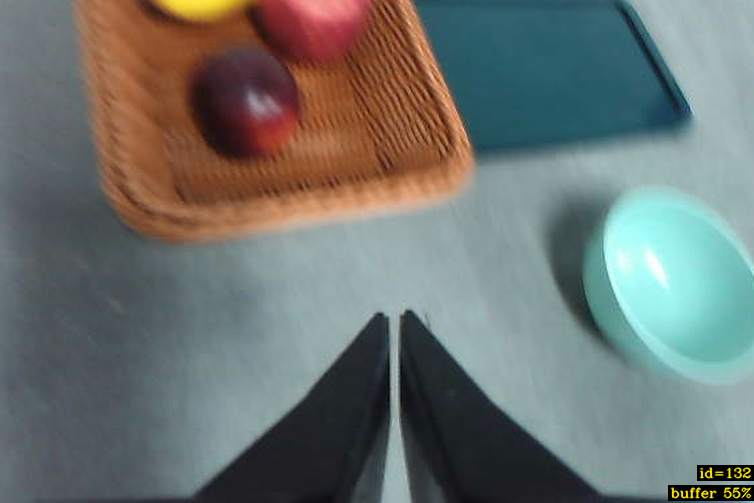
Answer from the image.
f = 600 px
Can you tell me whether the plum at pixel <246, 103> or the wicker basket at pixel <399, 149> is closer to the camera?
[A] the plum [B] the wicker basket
A
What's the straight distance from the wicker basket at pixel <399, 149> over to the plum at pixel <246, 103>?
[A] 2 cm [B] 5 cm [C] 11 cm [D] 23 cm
C
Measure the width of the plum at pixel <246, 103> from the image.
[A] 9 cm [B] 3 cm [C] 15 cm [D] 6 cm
D
